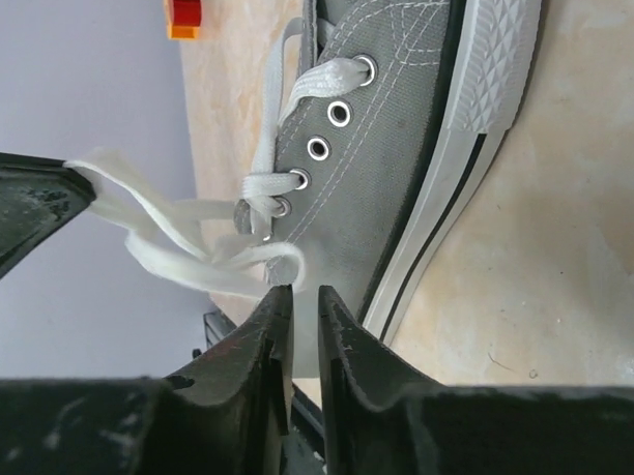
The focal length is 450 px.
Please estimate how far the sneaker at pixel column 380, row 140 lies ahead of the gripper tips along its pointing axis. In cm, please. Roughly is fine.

3 cm

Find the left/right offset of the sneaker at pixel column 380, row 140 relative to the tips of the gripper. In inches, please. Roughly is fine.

1 in right

